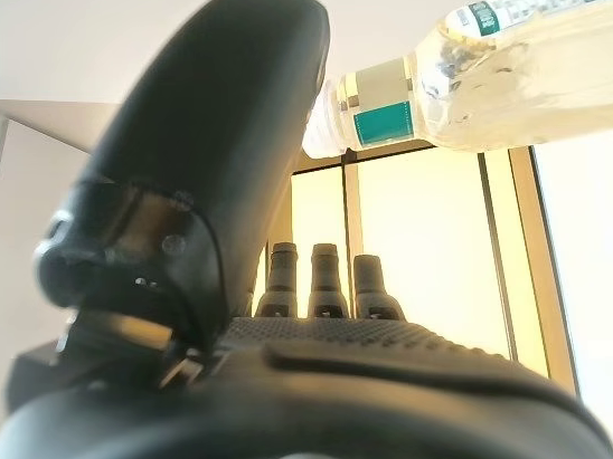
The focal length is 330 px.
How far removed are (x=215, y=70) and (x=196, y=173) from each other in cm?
2.2

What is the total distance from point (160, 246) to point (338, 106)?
6.73 inches

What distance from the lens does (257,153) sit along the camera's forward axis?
0.064m

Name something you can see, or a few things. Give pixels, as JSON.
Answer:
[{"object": "bottle", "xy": [525, 77]}]

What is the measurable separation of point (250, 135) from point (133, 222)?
26mm

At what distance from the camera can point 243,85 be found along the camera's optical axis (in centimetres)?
6.4

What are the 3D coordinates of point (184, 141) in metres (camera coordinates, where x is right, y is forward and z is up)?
(-0.021, 0.057, 0.015)

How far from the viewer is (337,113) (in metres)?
0.202

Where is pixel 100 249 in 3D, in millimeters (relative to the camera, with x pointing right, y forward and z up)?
(-32, 50, -3)

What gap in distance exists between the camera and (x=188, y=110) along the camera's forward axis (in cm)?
5.9

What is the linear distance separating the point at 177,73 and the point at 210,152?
0.059 feet

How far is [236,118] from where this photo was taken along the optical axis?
0.061 meters

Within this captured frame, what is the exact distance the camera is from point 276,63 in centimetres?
7.0

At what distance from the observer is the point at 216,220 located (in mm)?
57

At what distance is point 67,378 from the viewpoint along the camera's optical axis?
5.4 centimetres
